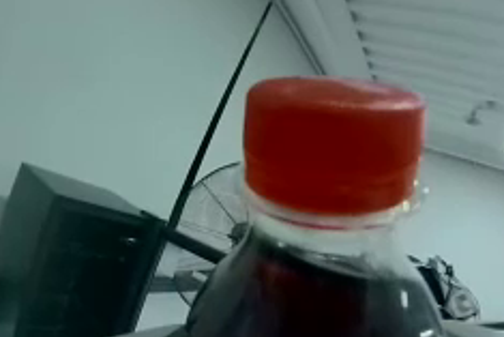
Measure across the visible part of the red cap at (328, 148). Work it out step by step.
Actual span ≈ 4.2 cm
Endpoints: (243, 148), (421, 148)
Span in pixels = 421 − 243 = 178 px
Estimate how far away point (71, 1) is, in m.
1.071
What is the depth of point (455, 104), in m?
3.252
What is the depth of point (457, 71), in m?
2.746
